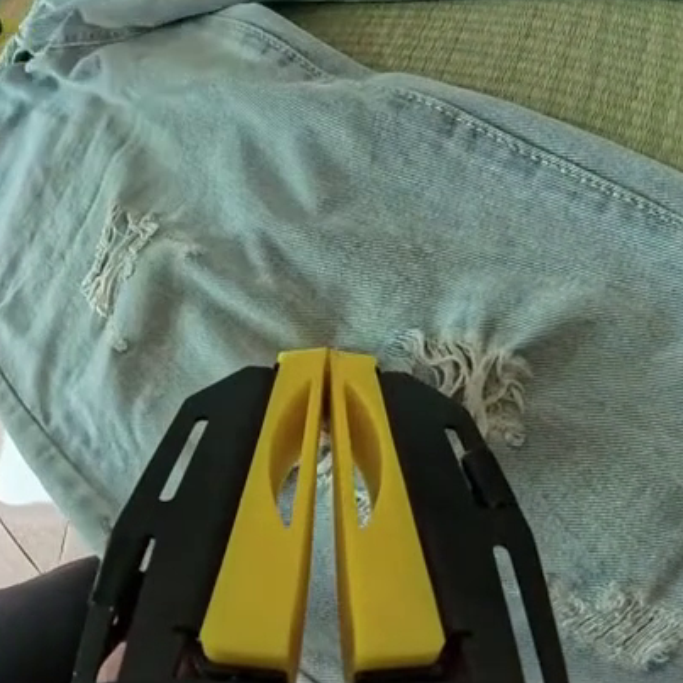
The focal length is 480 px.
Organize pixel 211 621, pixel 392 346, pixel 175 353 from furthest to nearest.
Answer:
pixel 175 353 > pixel 392 346 > pixel 211 621

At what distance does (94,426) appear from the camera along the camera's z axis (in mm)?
296

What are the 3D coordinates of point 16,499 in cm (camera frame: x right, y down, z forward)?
(-113.6, 53.8, 136.5)

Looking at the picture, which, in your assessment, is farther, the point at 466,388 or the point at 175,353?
the point at 175,353

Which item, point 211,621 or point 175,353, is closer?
point 211,621

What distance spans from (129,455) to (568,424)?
24.9 centimetres

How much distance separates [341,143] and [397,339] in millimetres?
119

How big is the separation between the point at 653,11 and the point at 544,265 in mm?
170

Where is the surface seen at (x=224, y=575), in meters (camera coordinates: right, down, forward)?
(-0.018, 0.035, 0.066)

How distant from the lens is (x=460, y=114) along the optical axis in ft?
0.742

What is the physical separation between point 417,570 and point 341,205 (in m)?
0.210

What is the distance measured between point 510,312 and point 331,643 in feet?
0.570

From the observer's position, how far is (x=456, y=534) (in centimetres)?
7.3

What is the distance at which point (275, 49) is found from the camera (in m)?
0.272

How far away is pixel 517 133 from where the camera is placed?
8.34 inches

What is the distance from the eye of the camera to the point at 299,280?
0.250m

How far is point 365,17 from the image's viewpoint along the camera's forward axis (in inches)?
10.67

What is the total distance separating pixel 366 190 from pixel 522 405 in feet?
0.439

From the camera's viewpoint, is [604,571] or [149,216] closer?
[604,571]

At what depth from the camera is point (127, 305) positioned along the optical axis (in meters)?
0.304

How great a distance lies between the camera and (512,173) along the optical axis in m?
0.211

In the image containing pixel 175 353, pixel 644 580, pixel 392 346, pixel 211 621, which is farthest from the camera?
pixel 175 353

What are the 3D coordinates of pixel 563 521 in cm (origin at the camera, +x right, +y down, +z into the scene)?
(9.1, 7.2, 17.3)
